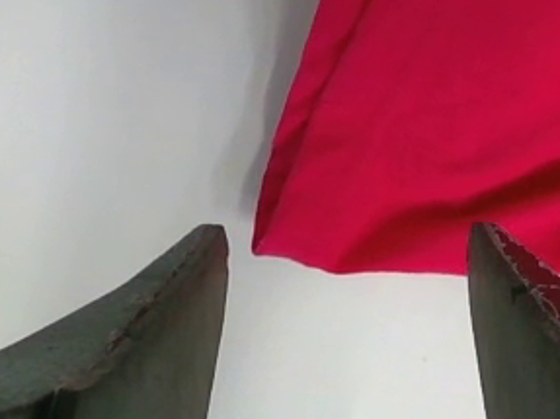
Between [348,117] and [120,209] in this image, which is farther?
[120,209]

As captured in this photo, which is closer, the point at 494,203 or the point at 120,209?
the point at 494,203

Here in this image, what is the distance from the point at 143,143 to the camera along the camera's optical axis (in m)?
0.25

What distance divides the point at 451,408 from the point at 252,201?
0.11m

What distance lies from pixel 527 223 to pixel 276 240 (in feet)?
0.26

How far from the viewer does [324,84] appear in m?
0.22

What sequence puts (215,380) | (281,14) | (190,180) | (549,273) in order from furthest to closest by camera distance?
(215,380), (190,180), (281,14), (549,273)

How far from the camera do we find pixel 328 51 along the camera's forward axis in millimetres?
210

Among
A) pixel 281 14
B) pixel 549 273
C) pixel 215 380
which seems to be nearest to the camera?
pixel 549 273

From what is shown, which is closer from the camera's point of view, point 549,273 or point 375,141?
point 549,273

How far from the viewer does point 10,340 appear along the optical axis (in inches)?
11.27

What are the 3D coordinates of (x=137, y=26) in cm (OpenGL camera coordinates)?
(-4.4, 5.6, -23.1)

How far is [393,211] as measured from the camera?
0.762 ft

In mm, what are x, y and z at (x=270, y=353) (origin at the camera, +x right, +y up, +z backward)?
(-3, -51, -279)

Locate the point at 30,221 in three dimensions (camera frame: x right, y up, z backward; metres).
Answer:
(-0.084, -0.003, -0.264)

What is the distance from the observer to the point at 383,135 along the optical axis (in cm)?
22.1

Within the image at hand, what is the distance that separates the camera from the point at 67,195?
0.848 ft

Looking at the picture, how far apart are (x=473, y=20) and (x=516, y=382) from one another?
12.2 centimetres

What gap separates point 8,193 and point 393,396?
15.4cm

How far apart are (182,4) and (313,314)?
0.12 m

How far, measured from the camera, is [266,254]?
0.25 m

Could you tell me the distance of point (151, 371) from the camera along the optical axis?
0.320 ft

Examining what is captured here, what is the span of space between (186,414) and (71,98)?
0.15m
